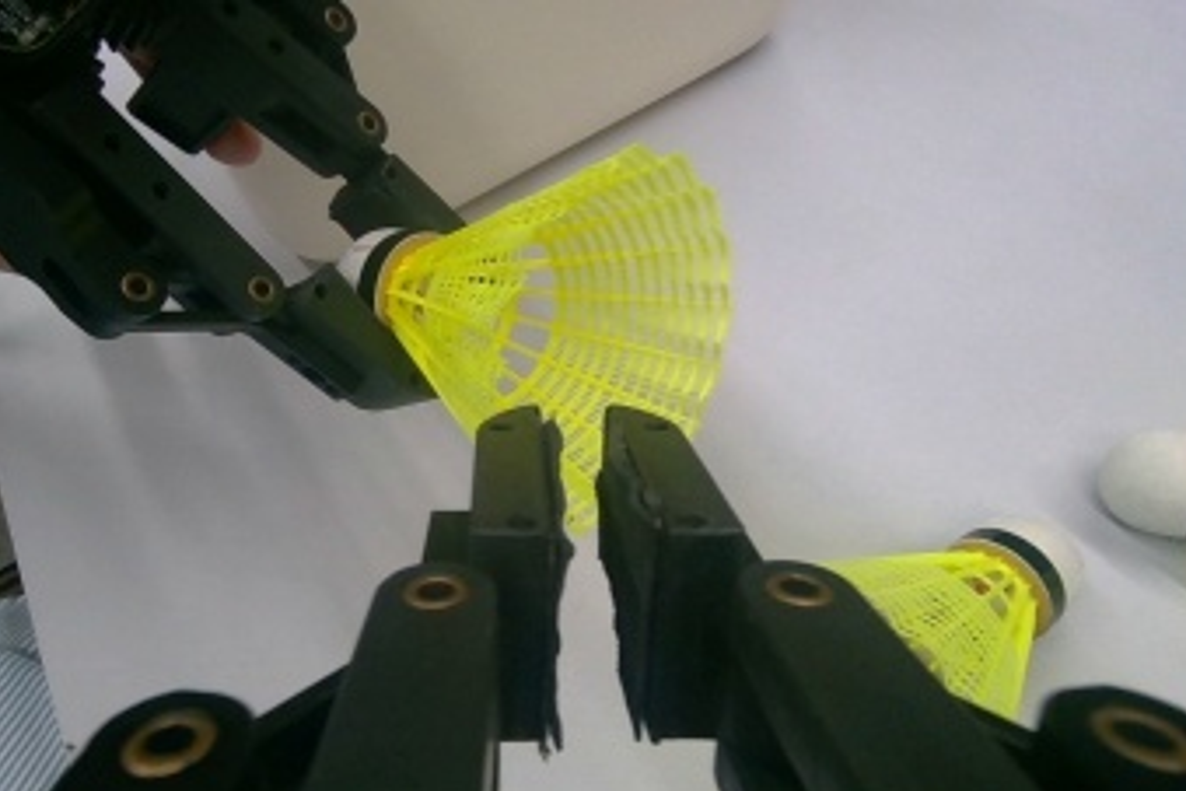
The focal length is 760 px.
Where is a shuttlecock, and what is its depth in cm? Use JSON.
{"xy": [1173, 474], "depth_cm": 18.1}
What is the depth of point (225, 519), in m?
0.244
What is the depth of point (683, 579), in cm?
7.8
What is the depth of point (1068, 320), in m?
0.234
